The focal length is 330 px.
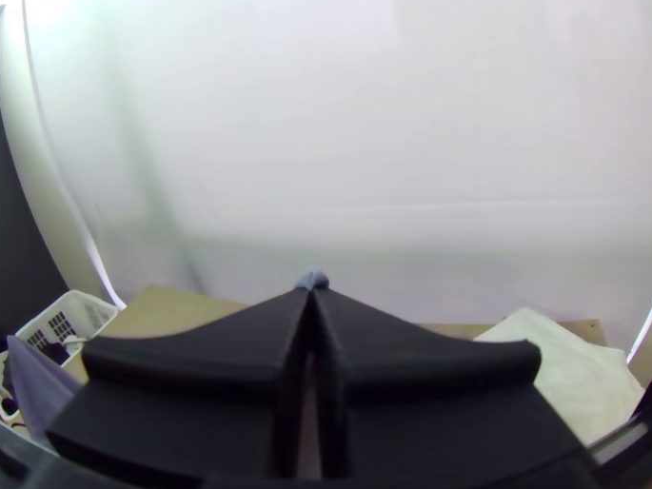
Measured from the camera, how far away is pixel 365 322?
0.066 metres

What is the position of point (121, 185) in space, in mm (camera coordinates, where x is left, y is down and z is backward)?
(615, -162, -834)

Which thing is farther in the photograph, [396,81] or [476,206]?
[476,206]

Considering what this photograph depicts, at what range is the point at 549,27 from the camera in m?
0.350

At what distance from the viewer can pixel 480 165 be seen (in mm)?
526

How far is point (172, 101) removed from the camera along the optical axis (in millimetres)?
637

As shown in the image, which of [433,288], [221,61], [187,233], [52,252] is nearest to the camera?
[221,61]

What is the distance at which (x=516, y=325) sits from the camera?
18.83 inches

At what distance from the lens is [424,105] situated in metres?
0.502

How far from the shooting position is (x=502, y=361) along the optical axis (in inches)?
1.58

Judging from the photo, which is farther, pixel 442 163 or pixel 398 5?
pixel 442 163

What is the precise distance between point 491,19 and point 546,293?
1.865 ft

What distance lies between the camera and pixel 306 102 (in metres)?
0.561

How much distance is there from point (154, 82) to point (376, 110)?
52.2 cm

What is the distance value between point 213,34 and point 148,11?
0.210 metres

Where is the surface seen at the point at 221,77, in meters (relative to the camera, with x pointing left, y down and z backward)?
(0.213, -0.336, -0.577)

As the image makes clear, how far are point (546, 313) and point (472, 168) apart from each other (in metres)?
0.407

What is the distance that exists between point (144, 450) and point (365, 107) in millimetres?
579

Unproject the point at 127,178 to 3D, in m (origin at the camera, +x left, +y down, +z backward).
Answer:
(0.578, -0.179, -0.810)

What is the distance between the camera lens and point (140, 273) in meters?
1.032

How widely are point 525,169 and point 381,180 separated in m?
0.278

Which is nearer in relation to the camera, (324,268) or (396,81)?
(396,81)

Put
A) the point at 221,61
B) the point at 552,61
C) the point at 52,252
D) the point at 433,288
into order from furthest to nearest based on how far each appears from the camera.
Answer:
the point at 52,252
the point at 433,288
the point at 221,61
the point at 552,61
